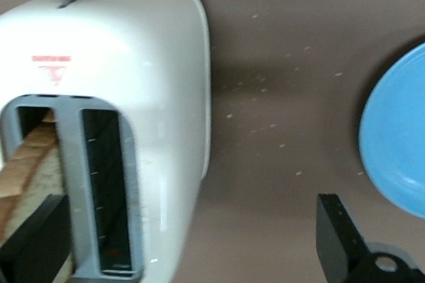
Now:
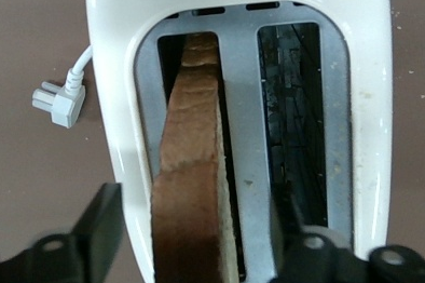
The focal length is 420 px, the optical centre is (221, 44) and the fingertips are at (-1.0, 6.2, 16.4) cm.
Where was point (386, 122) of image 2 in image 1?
[165, 180]
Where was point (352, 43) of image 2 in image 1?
[135, 129]
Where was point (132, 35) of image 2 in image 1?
out of view
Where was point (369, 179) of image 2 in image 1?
[154, 216]
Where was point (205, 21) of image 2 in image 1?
[45, 100]
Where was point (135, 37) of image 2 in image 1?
[0, 106]
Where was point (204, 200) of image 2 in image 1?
out of view
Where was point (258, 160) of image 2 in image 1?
[81, 193]
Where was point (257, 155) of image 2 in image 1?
[81, 189]
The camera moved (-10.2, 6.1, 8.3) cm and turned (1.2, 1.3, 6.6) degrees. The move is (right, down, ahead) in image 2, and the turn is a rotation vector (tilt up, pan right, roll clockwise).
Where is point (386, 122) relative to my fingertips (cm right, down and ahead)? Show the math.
Same point in image 1: (165, 180)
Lens distortion: small
Without the rotation = (165, 180) rotated by (-1.2, -1.3, -6.6) degrees = (172, 196)
Parallax in x = 172 - 386 = -214 px
Pixels from centre = 172 - 221 = -49 px
Depth = (focal length * move right - pixels from centre * move ahead) / parallax = (420 * (-10.2) - (-49) * 8.3) / (-214) = (-4284 - (-406.7)) / (-214) = -3877.3 / (-214) = 18.1 cm
Right of the camera = (x - centre x) * depth / focal length = (386 - 221) * 18.1 / 420 = 7.1 cm
Down from the camera = (y - centre y) * depth / focal length = (122 - 44) * 18.1 / 420 = 3.4 cm
Offset = (right, down, depth) - fingertips = (7.1, 3.4, 18.1) - (-1.0, 6.2, 16.4) = (8.1, -2.8, 1.7) cm
Between the fingers? no
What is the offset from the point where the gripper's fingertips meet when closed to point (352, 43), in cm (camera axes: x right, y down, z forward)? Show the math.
Same point in image 1: (135, 129)
Lens distortion: small
Without the rotation = (135, 129) rotated by (-1.2, -1.3, -6.6) degrees = (136, 149)
Parallax in x = 136 - 352 = -216 px
Pixels from centre = 136 - 221 = -85 px
Depth = (focal length * move right - pixels from centre * move ahead) / parallax = (420 * (-10.2) - (-85) * 8.3) / (-216) = (-4284 - (-705.5)) / (-216) = -3578.5 / (-216) = 16.6 cm
Right of the camera = (x - centre x) * depth / focal length = (352 - 221) * 16.6 / 420 = 5.2 cm
Down from the camera = (y - centre y) * depth / focal length = (43 - 44) * 16.6 / 420 = 0.0 cm
Offset = (right, down, depth) - fingertips = (5.2, 0.0, 16.6) - (-1.0, 6.2, 16.4) = (6.2, -6.2, 0.2) cm
Between the fingers? no
